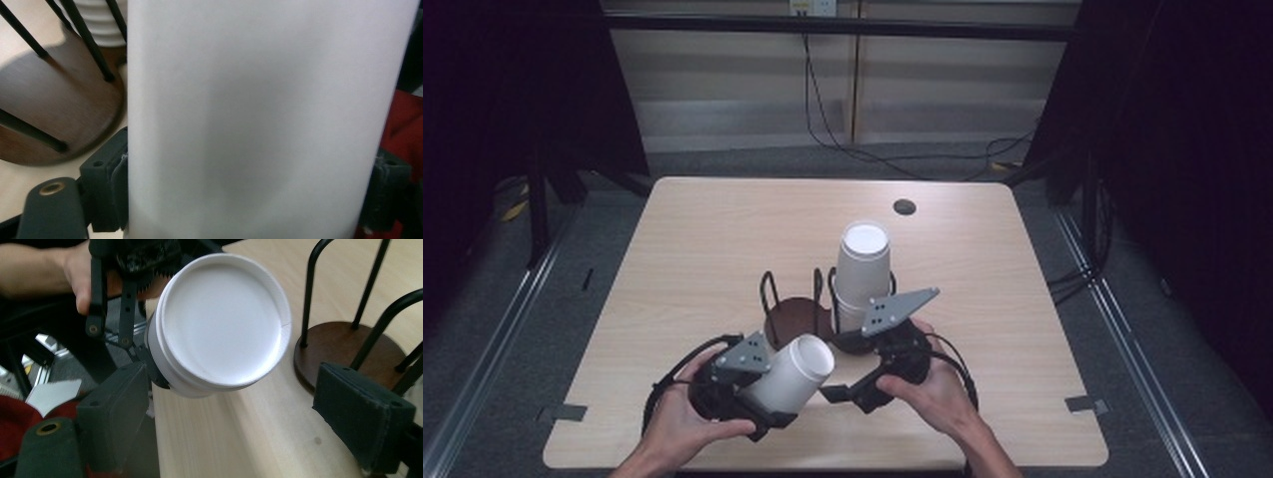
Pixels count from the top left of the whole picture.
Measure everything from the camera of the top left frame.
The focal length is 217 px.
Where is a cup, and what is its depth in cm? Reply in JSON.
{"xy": [268, 115], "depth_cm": 4.5}
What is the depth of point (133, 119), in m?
0.053
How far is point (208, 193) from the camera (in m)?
0.051
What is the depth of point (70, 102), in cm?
16.8
